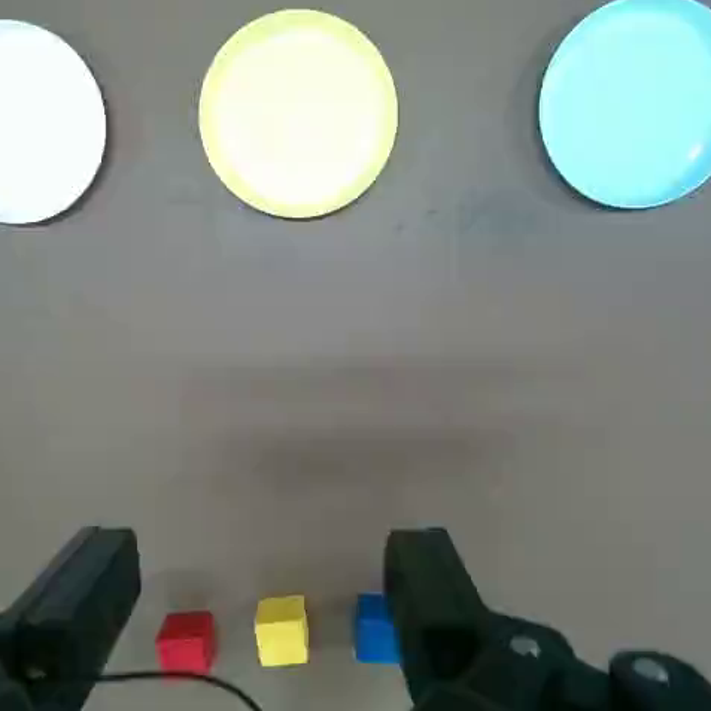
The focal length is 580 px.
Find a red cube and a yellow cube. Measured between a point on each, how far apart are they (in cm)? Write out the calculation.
Red cube: pixel (187, 635), depth ≈ 59.3 cm
Yellow cube: pixel (279, 617), depth ≈ 58.9 cm
Difference in the image plane ≈ 9.8 cm
Depth difference = 59.3 − 58.9 = 0.4 cm
Straight-line distance = √(difference in the image plane² + depth difference²) = √(9.8² + 0.4²) = 9.8 cm
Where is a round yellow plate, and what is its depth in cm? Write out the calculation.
Location: (300, 99)
Edges: (200, 114), (397, 114)
Apparent span = 397 − 200 = 197 px
Actual span ≈ 18.5 cm
Depth = focal length × actual span / apparent span = 580 × 18.5 / 197 = 54.5 cm
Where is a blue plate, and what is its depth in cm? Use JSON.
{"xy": [644, 96], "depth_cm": 53.5}
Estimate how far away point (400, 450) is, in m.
0.60
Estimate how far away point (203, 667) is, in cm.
59.1
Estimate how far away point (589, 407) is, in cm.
58.5
